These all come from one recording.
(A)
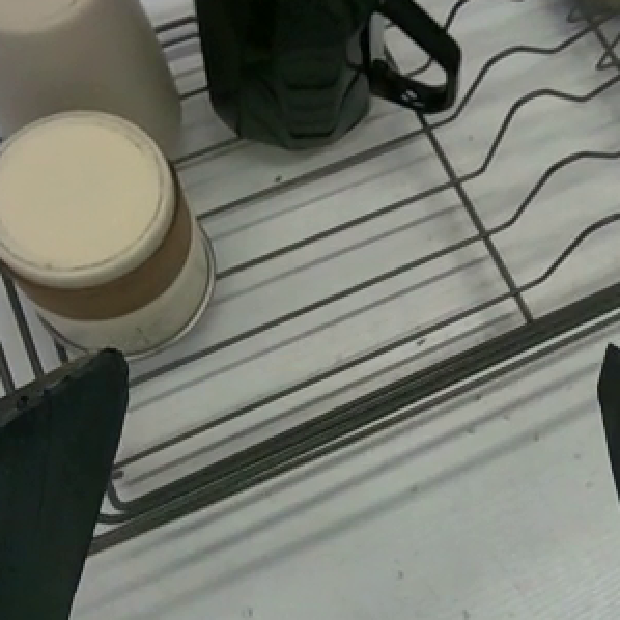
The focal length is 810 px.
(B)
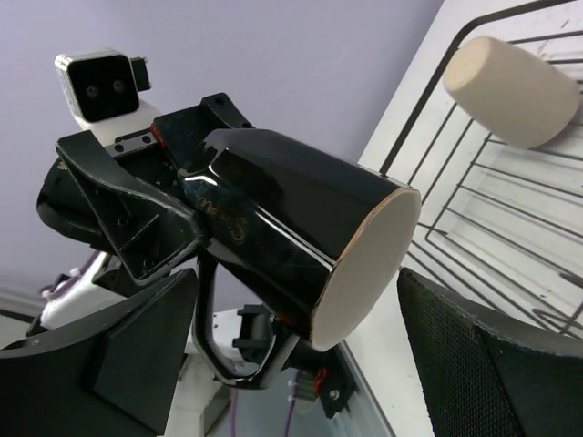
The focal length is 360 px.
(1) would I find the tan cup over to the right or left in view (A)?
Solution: left
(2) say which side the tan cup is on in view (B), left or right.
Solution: right
